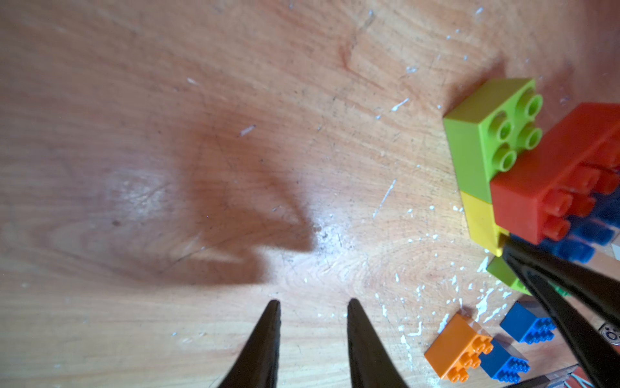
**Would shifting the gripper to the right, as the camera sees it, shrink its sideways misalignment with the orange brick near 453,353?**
yes

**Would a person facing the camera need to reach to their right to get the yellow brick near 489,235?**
no

